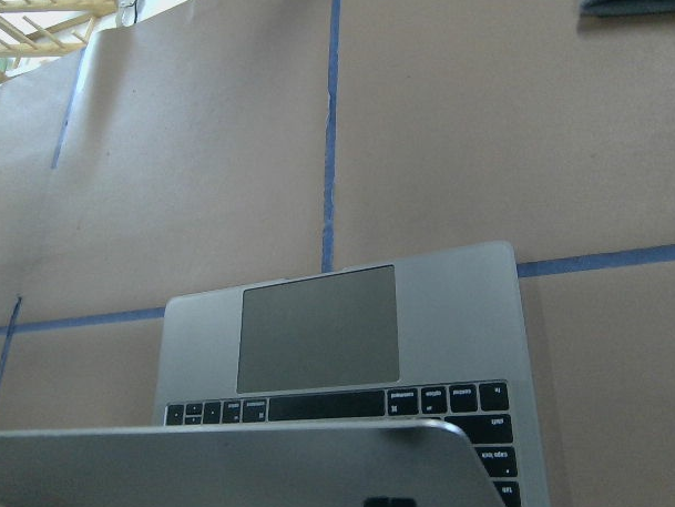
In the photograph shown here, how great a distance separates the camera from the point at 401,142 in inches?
16.60

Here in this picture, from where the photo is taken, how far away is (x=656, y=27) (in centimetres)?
35.7

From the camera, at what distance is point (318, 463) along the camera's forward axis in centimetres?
13.8

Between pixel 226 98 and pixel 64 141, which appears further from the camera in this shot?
pixel 64 141

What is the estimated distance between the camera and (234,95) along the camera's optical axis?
53.7 cm

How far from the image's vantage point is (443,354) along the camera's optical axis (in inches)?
13.28

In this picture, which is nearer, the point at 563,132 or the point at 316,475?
the point at 316,475

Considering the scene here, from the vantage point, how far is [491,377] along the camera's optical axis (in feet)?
1.046

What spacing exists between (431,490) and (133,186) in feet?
1.676

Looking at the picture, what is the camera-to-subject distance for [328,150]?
1.488 ft

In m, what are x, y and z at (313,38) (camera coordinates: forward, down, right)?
(0.514, -0.216, -0.024)

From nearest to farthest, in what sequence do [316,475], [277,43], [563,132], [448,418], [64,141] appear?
[316,475], [448,418], [563,132], [277,43], [64,141]

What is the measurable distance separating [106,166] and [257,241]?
257 millimetres

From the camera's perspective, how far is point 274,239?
0.447 metres

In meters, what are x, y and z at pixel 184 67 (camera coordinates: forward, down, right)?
(0.596, -0.216, -0.177)

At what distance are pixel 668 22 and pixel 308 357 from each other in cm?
35.0

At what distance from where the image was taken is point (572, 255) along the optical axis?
0.330 m

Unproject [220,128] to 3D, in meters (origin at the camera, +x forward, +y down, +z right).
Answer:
(0.531, -0.129, -0.121)

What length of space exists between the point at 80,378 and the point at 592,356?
17.57 inches

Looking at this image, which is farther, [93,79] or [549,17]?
[93,79]

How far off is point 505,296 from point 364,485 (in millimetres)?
220

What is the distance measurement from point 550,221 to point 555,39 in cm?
15.1

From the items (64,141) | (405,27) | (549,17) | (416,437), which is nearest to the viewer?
(416,437)
